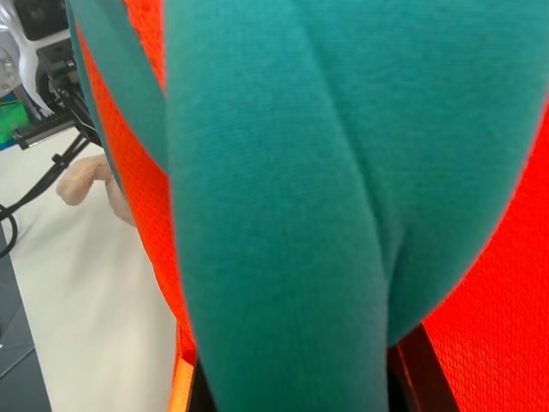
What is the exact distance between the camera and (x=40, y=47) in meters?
0.230

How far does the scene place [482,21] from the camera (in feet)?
0.163

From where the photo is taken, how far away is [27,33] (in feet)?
0.715

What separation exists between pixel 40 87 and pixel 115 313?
0.171 metres

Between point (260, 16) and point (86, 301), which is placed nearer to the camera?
point (260, 16)

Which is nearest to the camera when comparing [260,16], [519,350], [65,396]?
[260,16]

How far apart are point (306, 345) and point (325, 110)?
3.1 centimetres

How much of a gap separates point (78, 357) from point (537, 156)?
297 millimetres

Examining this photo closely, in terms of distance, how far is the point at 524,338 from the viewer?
9.7 cm

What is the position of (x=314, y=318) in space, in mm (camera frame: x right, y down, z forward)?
(5, 15, 52)

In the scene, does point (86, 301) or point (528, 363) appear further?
point (86, 301)

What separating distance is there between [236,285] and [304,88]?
28 mm

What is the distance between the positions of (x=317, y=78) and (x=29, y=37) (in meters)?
0.241

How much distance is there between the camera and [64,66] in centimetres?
24.3

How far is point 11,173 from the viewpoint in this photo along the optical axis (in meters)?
0.525

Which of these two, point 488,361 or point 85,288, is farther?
point 85,288

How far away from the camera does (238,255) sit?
5.2cm

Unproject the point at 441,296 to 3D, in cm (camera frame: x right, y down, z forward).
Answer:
(2.7, 1.4, 6.2)

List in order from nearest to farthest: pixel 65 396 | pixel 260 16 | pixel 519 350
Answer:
1. pixel 260 16
2. pixel 519 350
3. pixel 65 396

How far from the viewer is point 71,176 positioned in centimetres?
22.7

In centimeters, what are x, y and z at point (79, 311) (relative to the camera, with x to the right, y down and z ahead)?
(-15.7, 8.4, 30.5)

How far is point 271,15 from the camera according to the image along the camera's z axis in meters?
0.049
